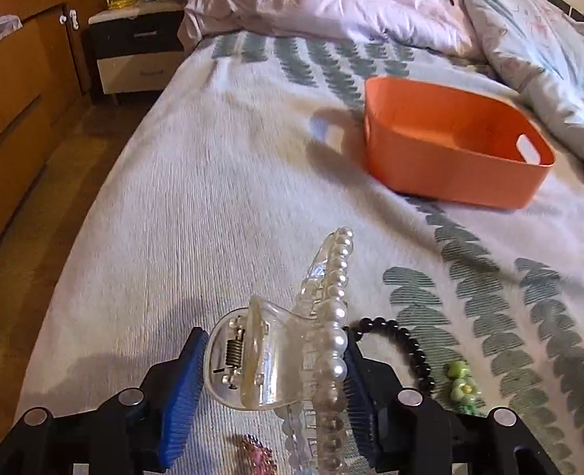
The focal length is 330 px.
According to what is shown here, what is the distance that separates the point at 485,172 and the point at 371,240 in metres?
0.124

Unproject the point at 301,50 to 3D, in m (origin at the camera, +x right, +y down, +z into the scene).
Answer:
(0.024, -0.343, 0.543)

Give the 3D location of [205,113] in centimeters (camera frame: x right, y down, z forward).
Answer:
(-10.0, -14.7, 36.3)

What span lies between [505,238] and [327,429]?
0.257 m

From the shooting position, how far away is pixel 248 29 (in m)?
0.626

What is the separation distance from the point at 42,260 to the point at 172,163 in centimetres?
68.5

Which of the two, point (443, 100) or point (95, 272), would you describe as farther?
point (443, 100)

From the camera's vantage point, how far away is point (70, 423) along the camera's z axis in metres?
0.061

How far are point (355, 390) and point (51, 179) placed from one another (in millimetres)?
1177

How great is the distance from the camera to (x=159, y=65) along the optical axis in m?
1.097

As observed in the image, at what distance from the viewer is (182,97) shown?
416 millimetres

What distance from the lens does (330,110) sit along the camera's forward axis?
1.246 ft

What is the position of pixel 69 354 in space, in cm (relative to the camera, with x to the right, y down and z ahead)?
(-14.4, 7.5, 17.2)

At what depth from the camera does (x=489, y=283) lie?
23.3 cm

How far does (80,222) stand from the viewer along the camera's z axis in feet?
2.618

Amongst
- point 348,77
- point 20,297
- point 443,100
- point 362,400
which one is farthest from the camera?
point 20,297

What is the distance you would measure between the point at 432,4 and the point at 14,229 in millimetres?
1332

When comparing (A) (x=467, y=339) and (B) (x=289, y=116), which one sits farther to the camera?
(B) (x=289, y=116)

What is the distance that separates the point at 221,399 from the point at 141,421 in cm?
3.9

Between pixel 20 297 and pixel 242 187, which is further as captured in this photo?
pixel 20 297

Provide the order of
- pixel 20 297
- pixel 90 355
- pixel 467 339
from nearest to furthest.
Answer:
pixel 90 355 < pixel 467 339 < pixel 20 297

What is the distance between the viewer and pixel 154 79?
1.148 meters

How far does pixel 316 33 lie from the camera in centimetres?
58.7
